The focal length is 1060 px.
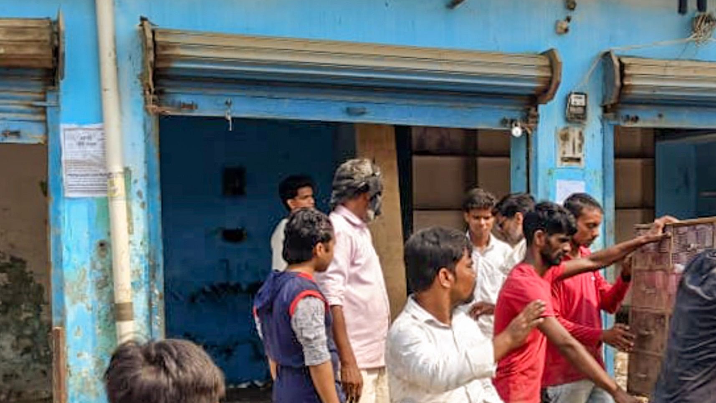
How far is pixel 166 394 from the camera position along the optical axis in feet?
7.03

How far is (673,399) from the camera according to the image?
3046mm

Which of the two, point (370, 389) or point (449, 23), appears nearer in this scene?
point (370, 389)

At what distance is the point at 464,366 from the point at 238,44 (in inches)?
167

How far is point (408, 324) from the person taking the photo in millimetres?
3503

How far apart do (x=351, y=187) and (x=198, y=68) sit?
2.19 metres

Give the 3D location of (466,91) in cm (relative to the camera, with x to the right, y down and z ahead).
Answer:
(81, -81, 787)

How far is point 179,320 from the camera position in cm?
1039

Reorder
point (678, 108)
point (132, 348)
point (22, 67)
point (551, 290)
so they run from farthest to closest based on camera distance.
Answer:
point (678, 108)
point (22, 67)
point (551, 290)
point (132, 348)

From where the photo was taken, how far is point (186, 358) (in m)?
2.20

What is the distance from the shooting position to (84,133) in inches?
279

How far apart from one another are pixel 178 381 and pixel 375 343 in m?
3.29

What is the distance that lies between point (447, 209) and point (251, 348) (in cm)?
239

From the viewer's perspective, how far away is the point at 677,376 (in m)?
3.05

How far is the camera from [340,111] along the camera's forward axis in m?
7.57

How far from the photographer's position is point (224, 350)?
34.3 ft

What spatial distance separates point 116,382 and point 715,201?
1054cm

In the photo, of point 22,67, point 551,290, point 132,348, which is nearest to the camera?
point 132,348

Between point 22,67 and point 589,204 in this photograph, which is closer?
point 589,204

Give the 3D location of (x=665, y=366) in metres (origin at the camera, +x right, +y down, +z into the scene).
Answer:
(0.94, 0.50, 3.13)

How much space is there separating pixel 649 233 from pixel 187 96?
3.75m

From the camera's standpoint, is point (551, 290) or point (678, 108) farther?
point (678, 108)

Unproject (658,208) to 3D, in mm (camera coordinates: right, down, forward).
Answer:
(3463, 64, 11972)
